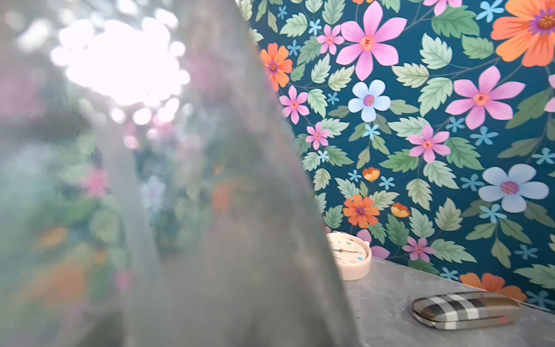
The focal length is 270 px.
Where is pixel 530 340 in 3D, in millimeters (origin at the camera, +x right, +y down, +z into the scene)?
(384, 244, 505)

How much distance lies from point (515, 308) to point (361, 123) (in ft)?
1.29

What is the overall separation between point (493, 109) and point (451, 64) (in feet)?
0.33

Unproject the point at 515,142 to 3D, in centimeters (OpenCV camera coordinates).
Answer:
(39.6, -5.0, 55.1)

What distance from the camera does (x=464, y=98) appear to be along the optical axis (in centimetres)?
56.3

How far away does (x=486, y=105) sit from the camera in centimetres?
55.2

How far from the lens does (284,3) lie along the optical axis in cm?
66.8

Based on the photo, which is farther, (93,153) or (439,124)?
(439,124)

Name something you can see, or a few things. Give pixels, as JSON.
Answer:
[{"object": "plaid glasses case", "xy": [465, 308]}]

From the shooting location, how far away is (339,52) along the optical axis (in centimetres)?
64.1

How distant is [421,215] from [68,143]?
27.75 inches

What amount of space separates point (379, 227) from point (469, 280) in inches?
7.25

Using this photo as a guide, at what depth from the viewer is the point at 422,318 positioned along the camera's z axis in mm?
499

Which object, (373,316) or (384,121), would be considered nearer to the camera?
(373,316)

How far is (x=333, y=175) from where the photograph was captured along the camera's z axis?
735 mm

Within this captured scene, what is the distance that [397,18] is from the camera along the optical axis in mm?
571

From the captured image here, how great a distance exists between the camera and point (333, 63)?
65.5 centimetres

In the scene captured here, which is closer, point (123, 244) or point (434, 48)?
point (123, 244)
